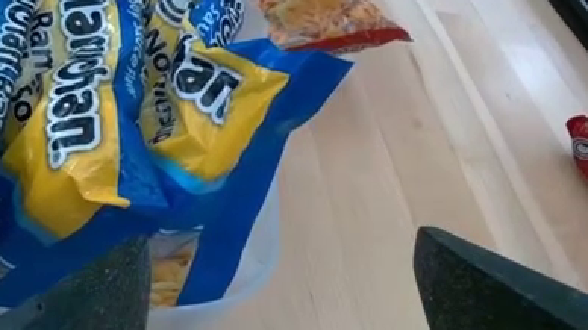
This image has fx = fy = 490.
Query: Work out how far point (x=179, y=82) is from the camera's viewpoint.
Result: 13.2cm
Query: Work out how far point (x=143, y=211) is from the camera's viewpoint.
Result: 11.9cm
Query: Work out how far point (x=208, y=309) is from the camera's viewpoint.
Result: 14.8cm
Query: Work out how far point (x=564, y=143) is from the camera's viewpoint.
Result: 36.6cm
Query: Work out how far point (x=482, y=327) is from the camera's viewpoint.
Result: 8.1cm
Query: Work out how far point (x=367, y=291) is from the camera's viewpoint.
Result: 23.6cm
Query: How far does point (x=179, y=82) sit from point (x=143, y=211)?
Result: 3.7cm
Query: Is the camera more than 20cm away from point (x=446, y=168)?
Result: Yes
